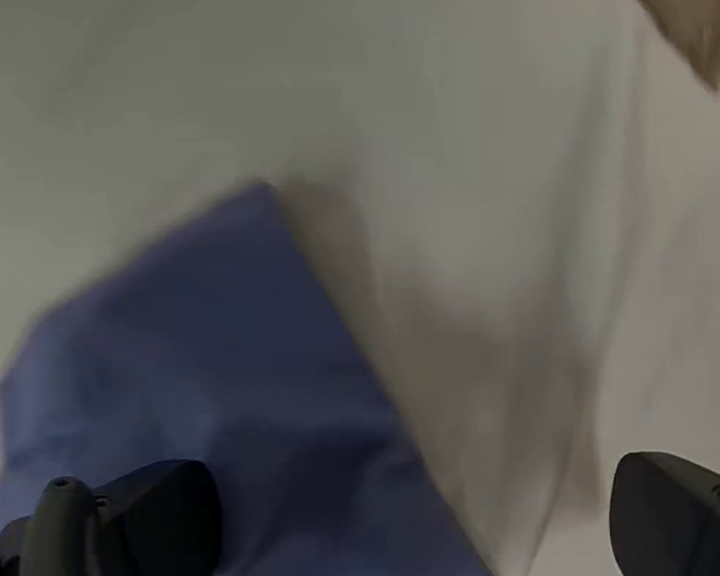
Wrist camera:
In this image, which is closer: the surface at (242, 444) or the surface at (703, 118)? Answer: surface at (242, 444)
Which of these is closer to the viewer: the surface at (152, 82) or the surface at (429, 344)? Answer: surface at (429, 344)
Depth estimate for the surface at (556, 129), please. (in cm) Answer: 13.6
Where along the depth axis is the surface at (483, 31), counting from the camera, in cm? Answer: 15.9
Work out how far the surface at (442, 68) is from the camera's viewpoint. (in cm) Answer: 15.1
